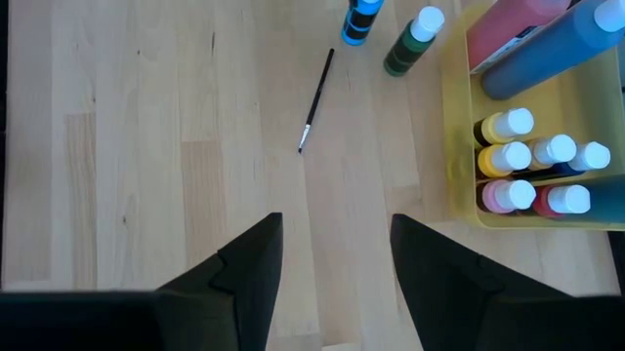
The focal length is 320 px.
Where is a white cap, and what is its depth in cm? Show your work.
Location: (428, 22)
Edge pixels: (417, 16), (437, 32)
Size in pixels = √((437 − 417)² + (32 − 16)²) = 26 px
Actual size ≈ 2.5 cm
Distance = focal length × actual size / size in pixels = 320 × 2.5 / 26 = 30.8 cm
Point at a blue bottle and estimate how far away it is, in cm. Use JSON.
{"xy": [587, 30], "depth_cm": 28.0}
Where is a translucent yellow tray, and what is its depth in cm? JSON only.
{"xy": [573, 102], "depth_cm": 42.1}
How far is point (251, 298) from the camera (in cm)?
6.9
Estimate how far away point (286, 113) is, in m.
0.385
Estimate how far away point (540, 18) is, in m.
0.287
